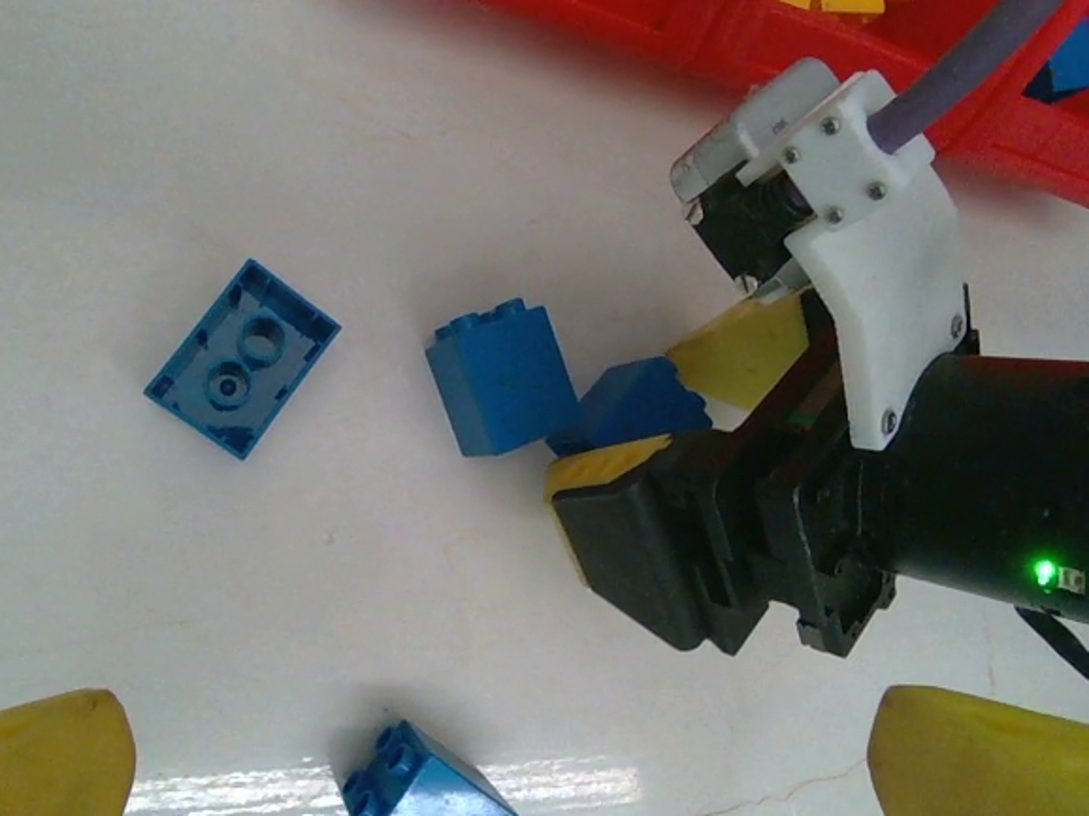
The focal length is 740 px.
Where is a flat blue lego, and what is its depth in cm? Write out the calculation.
Pixel: (243, 360)
Opposite edges: (194, 426), (294, 292)
Apparent size = sqrt((294 - 194)^2 + (426 - 292)^2) = 167 px
True size ≈ 4.6 cm
Distance from the camera = focal length * true size / apparent size = 740 * 4.6 / 167 = 20.4 cm
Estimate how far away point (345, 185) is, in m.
0.238
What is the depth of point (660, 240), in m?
0.279
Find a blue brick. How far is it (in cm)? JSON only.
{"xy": [432, 813], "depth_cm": 21.1}
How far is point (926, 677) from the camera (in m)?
0.323
